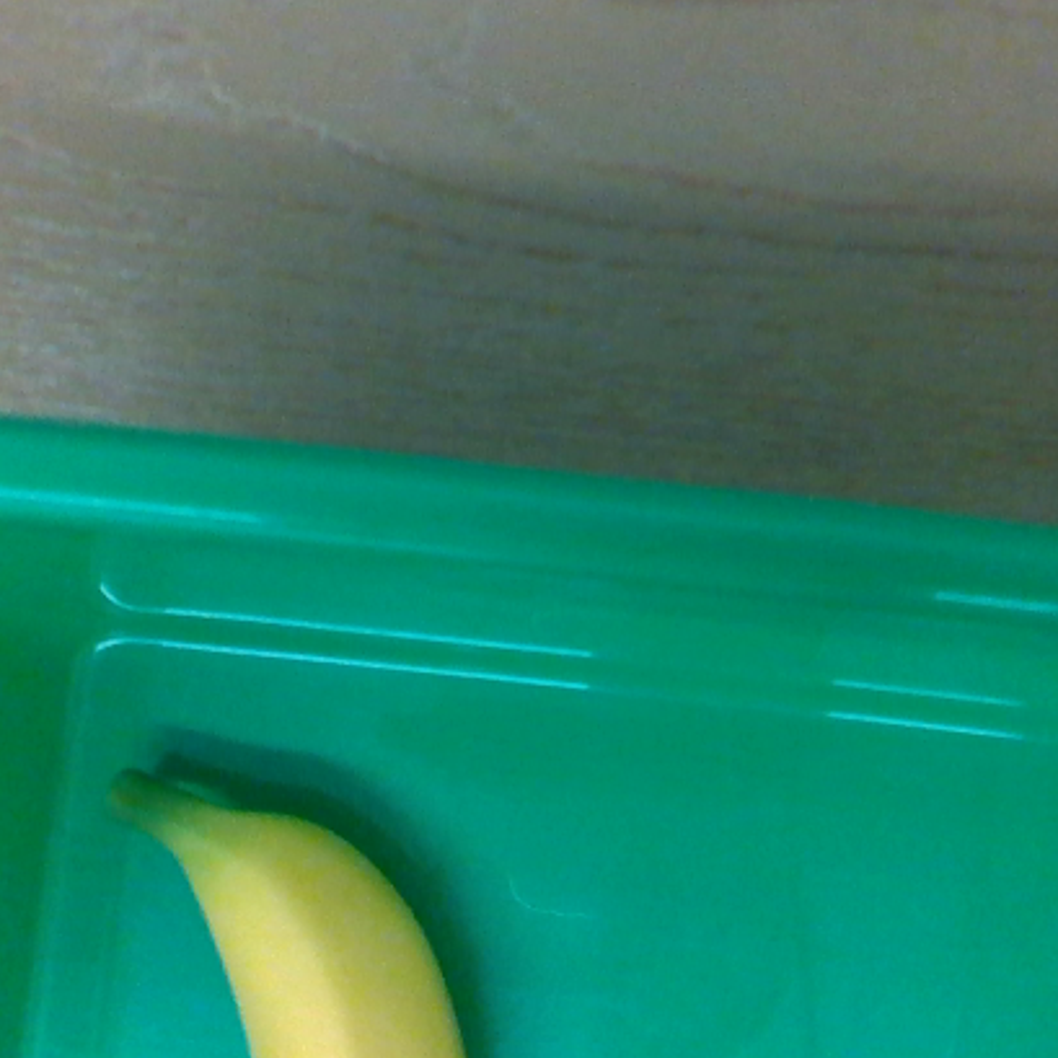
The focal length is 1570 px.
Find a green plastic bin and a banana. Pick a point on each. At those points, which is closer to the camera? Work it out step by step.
Green plastic bin: at (743, 562), depth: about 19.0 cm
Banana: at (342, 989), depth: about 28.8 cm
Comparison: 19.0 < 28.8
Answer: green plastic bin
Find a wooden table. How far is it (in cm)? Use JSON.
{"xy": [536, 190], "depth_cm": 32.3}
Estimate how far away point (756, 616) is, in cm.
23.4
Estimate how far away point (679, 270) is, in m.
0.32
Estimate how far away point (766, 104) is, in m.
0.32
